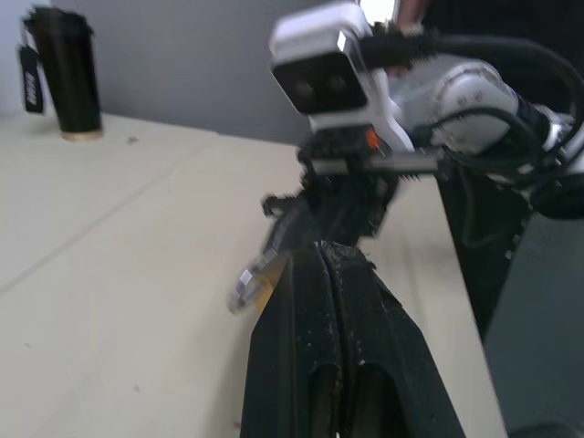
<question>What's farther from the viewpoint: the spot at pixel [108, 215] or the spot at pixel [407, 169]?</question>
<answer>the spot at pixel [108, 215]</answer>
<question>What's farther from the viewpoint: the spot at pixel [344, 338] or the spot at pixel [360, 106]?</question>
<answer>the spot at pixel [360, 106]</answer>
<question>What's farther from the viewpoint: the spot at pixel [318, 153] or the spot at pixel [391, 40]?</question>
<answer>the spot at pixel [318, 153]</answer>
<question>For this image, is the spot at pixel [283, 47] less than 20 centimetres away from the camera? Reply YES or NO.</question>
<answer>YES</answer>
<question>Straight-line distance, the spot at pixel [318, 153] to the spot at pixel [108, 215]?</question>
<answer>28.0 centimetres</answer>
